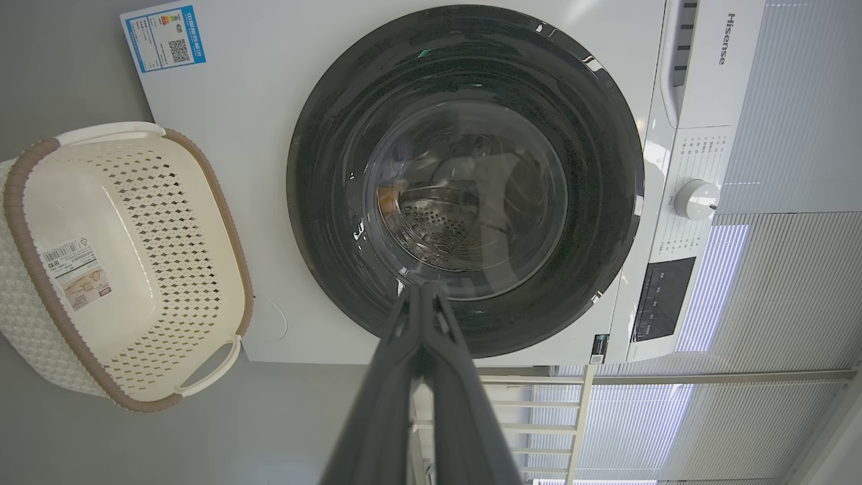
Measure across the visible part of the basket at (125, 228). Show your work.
Physical span ~ 26.1 cm
Edge pixels: (125, 122), (125, 407)
Span in the image = 407 - 122 = 285 px
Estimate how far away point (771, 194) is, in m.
1.168
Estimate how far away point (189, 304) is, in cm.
44.7
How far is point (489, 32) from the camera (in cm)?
33.6
